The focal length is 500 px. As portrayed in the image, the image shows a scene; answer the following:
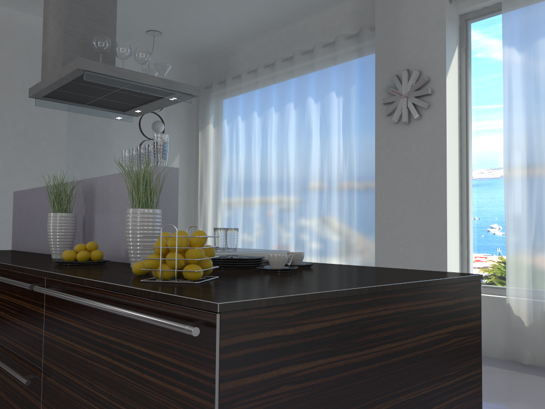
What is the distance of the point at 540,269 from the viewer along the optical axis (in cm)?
378

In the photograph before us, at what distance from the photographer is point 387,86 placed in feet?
15.5

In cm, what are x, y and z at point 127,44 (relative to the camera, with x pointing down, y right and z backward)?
(-111, -101, -348)

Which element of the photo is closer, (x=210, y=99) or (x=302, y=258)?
(x=302, y=258)

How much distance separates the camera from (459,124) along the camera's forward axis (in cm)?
449

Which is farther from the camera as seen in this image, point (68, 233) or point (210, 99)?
point (210, 99)

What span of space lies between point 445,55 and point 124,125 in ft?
13.8

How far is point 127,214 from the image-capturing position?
2060mm

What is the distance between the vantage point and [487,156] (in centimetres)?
433

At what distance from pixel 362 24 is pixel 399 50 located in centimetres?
73

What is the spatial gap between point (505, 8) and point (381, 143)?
5.01 feet

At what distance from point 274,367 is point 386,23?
437cm

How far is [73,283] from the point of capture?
5.52 ft

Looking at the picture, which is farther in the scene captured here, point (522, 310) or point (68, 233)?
point (522, 310)

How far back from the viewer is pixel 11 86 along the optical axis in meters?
4.98

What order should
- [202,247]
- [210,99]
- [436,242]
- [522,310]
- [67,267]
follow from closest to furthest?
[202,247]
[67,267]
[522,310]
[436,242]
[210,99]

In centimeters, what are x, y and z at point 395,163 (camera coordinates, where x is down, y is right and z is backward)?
(-38, 116, -469)

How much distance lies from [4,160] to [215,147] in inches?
108

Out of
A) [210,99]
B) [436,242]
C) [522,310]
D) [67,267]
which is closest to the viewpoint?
[67,267]

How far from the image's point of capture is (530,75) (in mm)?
3886

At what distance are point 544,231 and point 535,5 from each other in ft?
5.80

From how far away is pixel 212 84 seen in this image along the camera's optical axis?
7012 mm

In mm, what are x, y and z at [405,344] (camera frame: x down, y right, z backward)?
(441, 420, -1571)
